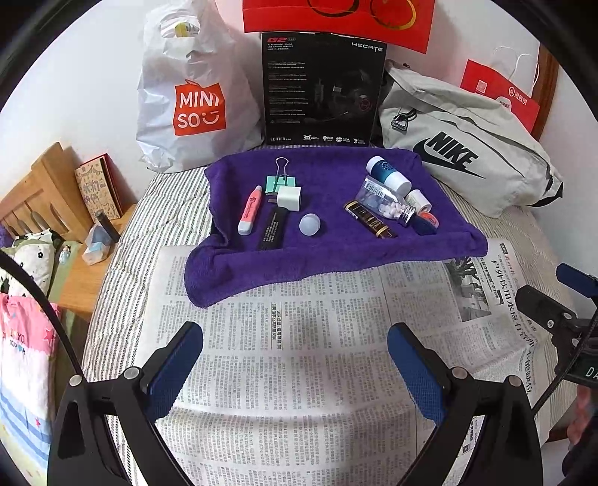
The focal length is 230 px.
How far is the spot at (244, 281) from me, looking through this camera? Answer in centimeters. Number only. 23.7
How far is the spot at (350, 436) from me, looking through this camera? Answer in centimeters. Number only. 15.0
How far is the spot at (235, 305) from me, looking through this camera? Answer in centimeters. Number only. 23.1
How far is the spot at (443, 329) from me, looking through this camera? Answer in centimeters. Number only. 21.1
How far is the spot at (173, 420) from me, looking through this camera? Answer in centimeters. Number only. 15.3
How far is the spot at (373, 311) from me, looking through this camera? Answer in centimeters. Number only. 22.7
